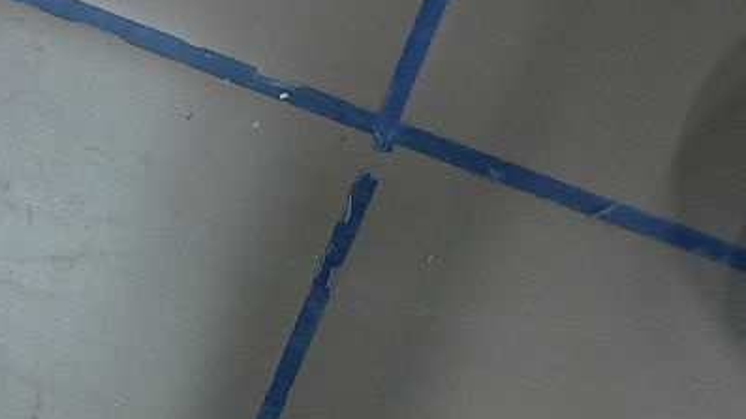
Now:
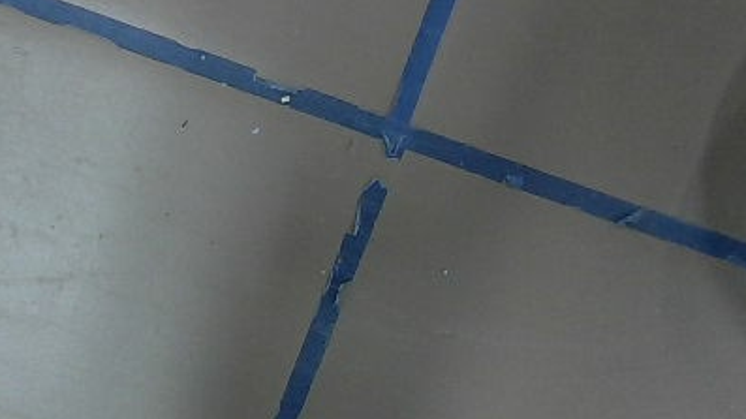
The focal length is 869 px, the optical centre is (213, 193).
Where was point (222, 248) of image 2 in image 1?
[223, 233]
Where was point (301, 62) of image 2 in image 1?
[300, 61]
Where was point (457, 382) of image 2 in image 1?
[439, 360]
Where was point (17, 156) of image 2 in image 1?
[34, 144]
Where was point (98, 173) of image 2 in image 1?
[109, 161]
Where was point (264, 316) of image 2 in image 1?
[260, 296]
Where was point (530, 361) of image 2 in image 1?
[507, 342]
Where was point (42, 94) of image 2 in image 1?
[57, 86]
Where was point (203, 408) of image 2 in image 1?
[203, 379]
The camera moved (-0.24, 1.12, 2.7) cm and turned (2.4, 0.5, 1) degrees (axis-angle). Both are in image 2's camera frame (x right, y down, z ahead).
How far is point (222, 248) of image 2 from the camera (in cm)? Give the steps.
Match in image 1: (223, 233)
Lens distortion: small
With the camera's turn undone = (223, 233) rotated by (-2.4, -0.5, -1) degrees = (216, 269)
Disparity in y = 269 - 248 = 21 px
Pixels from centre = 269 - 193 = 76 px
Depth = (focal length * move down - pixels from centre * move ahead) / disparity = (869 * 1.12 - 76 * 2.7) / 21 = (973.28 - 205.2) / 21 = 768.08 / 21 = 36.6 cm
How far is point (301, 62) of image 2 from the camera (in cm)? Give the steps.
Match in image 1: (300, 61)
Lens distortion: small
With the camera's turn undone = (300, 61) rotated by (-2.4, -0.5, -1) degrees = (290, 97)
Disparity in y = 97 - 62 = 35 px
Pixels from centre = 97 - 193 = -96 px
Depth = (focal length * move down - pixels from centre * move ahead) / disparity = (869 * 1.12 - (-96) * 2.7) / 35 = (973.28 - (-259.2)) / 35 = 1232.48 / 35 = 35.2 cm
